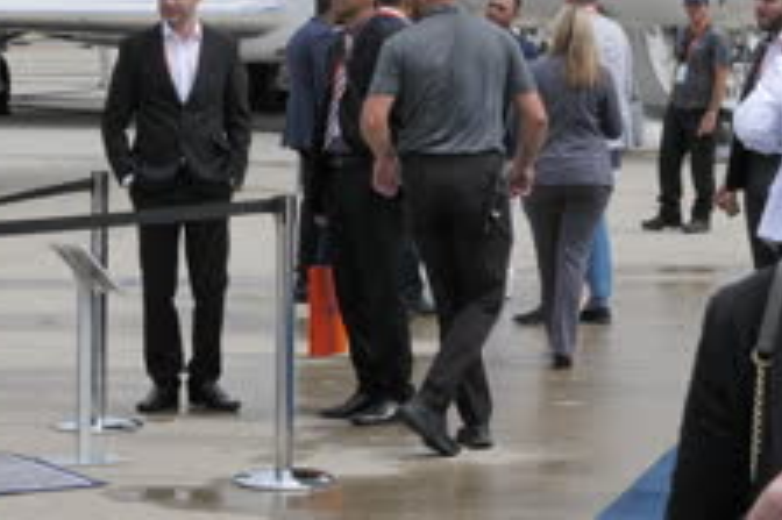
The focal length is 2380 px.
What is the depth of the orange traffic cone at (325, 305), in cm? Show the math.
Edge pixels: (327, 265), (327, 357)
Real size ≈ 39.3 cm
Size in pixels = 357 − 265 = 92 px
Distance = focal length × real size ÷ size in pixels = 2380 × 39.3 ÷ 92 = 1016.7 cm
